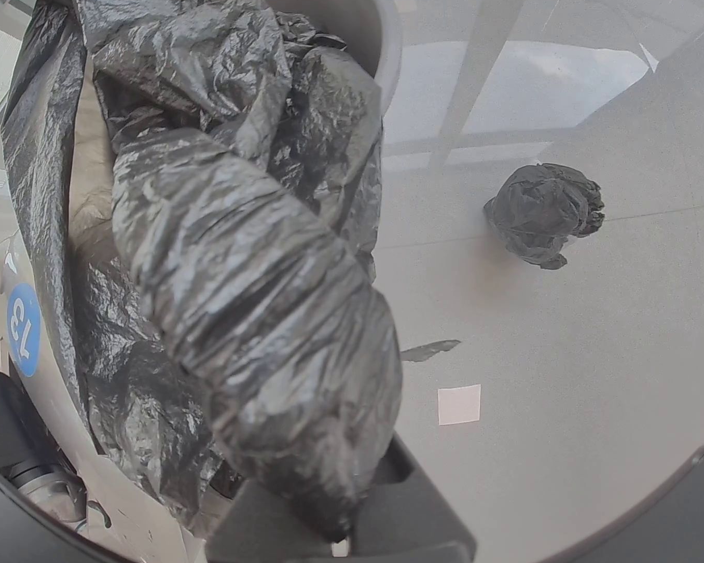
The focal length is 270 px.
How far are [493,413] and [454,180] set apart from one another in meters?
0.336

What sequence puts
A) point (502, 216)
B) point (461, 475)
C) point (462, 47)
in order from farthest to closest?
point (461, 475)
point (462, 47)
point (502, 216)

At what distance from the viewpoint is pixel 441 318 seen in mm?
354

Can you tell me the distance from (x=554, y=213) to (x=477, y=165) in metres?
0.164

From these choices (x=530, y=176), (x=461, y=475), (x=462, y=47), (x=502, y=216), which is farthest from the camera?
(x=461, y=475)

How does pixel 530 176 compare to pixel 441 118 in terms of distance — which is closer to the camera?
pixel 530 176

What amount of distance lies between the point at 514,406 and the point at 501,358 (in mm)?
83

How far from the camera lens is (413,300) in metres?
0.357

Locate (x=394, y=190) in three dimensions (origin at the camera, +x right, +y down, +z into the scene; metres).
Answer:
(0.058, -0.120, 0.344)

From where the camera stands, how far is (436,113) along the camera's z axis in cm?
32.0

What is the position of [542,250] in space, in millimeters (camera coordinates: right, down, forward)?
(188, -25, 231)

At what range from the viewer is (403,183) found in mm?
341

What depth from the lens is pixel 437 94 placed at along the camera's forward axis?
316 mm

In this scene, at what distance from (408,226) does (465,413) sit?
280 millimetres

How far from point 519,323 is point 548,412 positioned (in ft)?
0.522

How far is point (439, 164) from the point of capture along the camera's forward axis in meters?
0.330

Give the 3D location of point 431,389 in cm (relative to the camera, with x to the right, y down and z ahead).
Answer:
(11.3, 15.3, 36.5)

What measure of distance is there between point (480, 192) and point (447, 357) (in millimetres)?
225

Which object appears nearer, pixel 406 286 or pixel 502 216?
pixel 502 216

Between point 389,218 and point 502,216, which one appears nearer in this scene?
point 502,216

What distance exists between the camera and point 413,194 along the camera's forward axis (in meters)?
0.340

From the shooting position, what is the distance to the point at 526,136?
30.4 cm

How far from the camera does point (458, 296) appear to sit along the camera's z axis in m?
0.348
